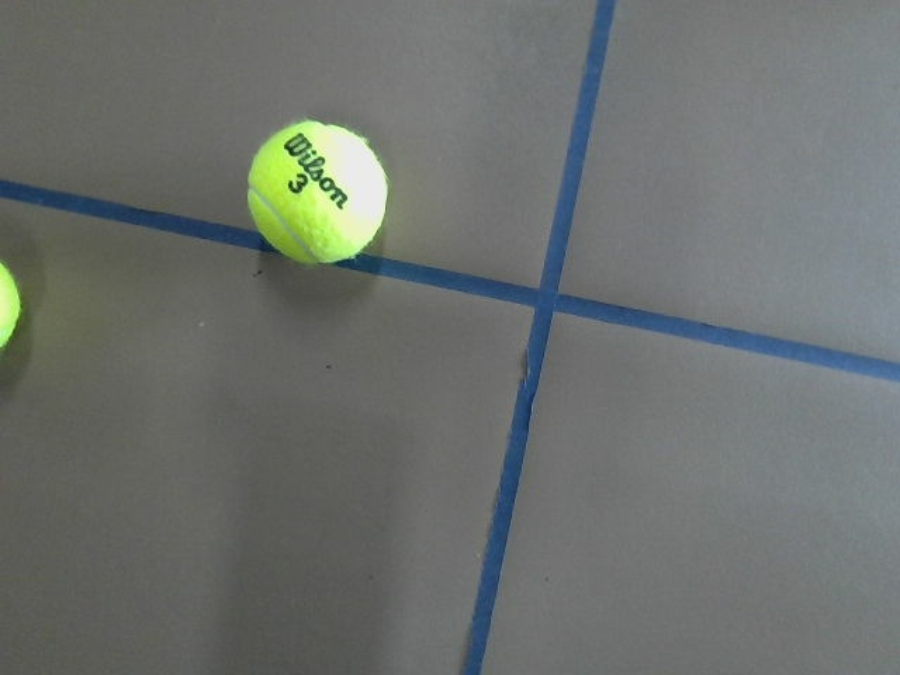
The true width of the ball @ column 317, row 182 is 2.6 inches.
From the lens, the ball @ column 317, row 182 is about 11.7 inches away.
